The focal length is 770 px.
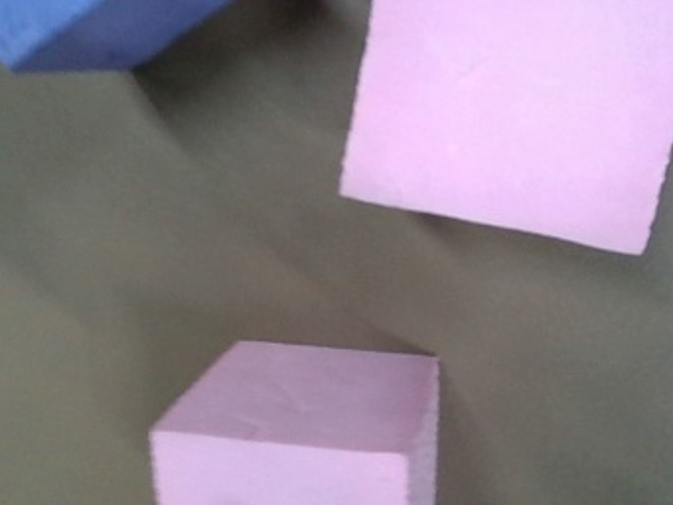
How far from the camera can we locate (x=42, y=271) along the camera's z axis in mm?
251

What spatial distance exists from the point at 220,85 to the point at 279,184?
0.033 m

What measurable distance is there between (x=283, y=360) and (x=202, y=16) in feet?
0.327

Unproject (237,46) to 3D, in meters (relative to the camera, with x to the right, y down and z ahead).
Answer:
(-0.027, -0.058, 0.219)

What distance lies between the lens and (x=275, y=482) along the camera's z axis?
183 millimetres

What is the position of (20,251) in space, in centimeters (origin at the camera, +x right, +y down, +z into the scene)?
(-10.1, 0.0, 25.1)

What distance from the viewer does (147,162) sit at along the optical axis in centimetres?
23.4

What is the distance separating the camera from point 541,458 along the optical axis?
22.9 centimetres

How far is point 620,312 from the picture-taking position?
213mm

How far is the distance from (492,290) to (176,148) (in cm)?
10.2

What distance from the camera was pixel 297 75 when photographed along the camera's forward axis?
0.217 metres

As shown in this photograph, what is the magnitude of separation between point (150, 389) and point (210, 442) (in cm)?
7.6

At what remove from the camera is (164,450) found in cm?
18.7

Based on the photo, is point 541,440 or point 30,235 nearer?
point 541,440

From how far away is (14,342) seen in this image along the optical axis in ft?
0.855

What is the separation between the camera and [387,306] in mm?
228

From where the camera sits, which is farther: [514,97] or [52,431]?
[52,431]

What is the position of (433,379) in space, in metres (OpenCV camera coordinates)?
(0.028, 0.036, 0.216)

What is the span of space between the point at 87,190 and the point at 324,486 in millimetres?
120

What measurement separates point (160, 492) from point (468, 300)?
99mm

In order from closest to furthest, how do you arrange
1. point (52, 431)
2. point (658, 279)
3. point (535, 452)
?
point (658, 279)
point (535, 452)
point (52, 431)

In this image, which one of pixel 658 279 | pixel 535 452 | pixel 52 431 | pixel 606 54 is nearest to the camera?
pixel 606 54

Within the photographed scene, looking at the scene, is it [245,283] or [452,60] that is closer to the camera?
[452,60]
